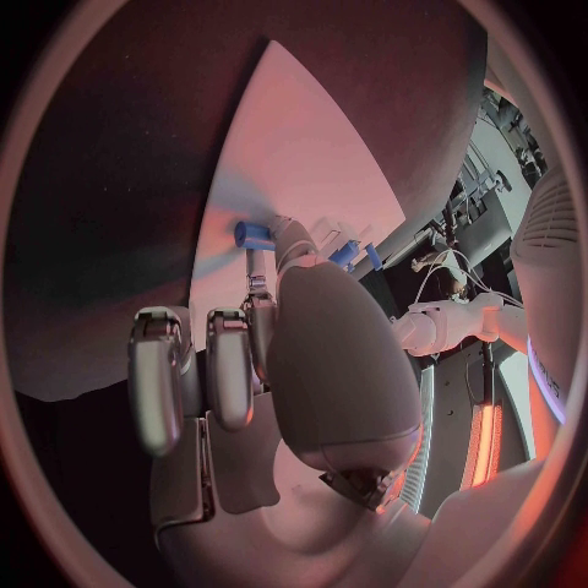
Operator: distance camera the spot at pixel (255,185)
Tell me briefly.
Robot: It's 4 inches away.
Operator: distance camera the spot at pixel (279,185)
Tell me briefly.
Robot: It's 4 inches away.
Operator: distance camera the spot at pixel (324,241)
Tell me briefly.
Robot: It's 6 inches away.
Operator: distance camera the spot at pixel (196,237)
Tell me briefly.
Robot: It's 4 inches away.
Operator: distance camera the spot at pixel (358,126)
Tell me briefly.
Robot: It's 3 inches away.
